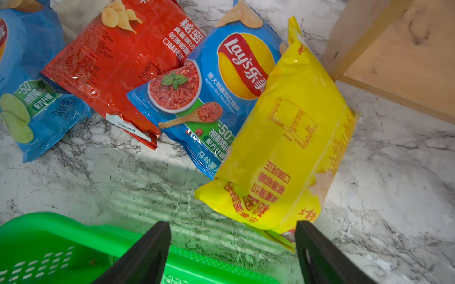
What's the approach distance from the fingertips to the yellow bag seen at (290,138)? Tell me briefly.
Around 2.8 inches to go.
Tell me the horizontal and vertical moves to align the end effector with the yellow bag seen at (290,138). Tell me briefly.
I'd say 2.2 inches to the right and 0.9 inches up.
